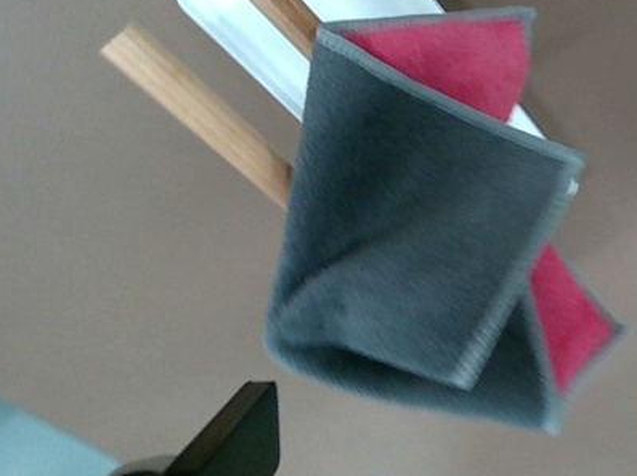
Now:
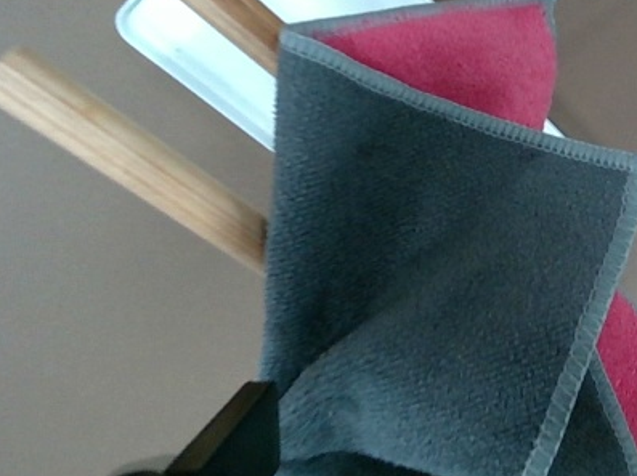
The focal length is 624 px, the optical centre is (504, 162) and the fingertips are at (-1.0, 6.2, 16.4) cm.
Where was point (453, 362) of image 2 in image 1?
[418, 284]
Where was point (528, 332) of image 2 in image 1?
[476, 270]
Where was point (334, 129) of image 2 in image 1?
[349, 104]
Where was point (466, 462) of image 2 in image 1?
[420, 358]
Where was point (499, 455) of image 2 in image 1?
[445, 355]
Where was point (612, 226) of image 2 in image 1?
[547, 201]
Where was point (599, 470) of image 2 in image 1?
[521, 385]
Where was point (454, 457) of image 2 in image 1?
[412, 353]
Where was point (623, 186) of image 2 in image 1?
[559, 172]
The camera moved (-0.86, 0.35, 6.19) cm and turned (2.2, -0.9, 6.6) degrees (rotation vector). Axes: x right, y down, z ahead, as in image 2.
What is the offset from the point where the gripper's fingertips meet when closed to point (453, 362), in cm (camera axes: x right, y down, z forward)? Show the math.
Match in image 1: (418, 284)
Lens distortion: small
With the camera's turn undone = (418, 284) rotated by (-2.2, 0.9, -6.6) degrees = (443, 317)
Shift in y = 317 − 362 = -45 px
Pixels from centre = 317 − 162 = 155 px
Depth = (focal length × move down − pixels from centre × move ahead) / shift = (624 × 0.35 − 155 × 6.19) / (-45) = (218.4 − 959.45) / (-45) = -741.05 / (-45) = 16.5 cm
Right of the camera = (x − centre x) × depth / focal length = (453 − 504) × 16.5 / 624 = -1.3 cm
Down from the camera = (y − centre y) × depth / focal length = (362 − 162) × 16.5 / 624 = 5.3 cm
Offset = (right, down, depth) − fingertips = (-1.3, 5.3, 16.5) − (-1.0, 6.2, 16.4) = (-0.3, -0.9, 0.1) cm
Between the fingers? yes
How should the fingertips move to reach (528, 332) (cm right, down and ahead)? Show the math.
Match in image 1: (476, 270)
Lens distortion: small
With the camera's turn undone = (476, 270) rotated by (-2.2, 0.9, -6.6) degrees = (500, 297)
Shift in y = 297 − 332 = -35 px
Pixels from centre = 297 − 162 = 135 px
Depth = (focal length × move down − pixels from centre × move ahead) / shift = (624 × 0.35 − 135 × 6.19) / (-35) = (218.4 − 835.65) / (-35) = -617.25 / (-35) = 17.6 cm
Right of the camera = (x − centre x) × depth / focal length = (528 − 504) × 17.6 / 624 = 0.7 cm
Down from the camera = (y − centre y) × depth / focal length = (332 − 162) × 17.6 / 624 = 4.8 cm
Offset = (right, down, depth) − fingertips = (0.7, 4.8, 17.6) − (-1.0, 6.2, 16.4) = (1.7, -1.4, 1.2) cm
Between the fingers? maybe
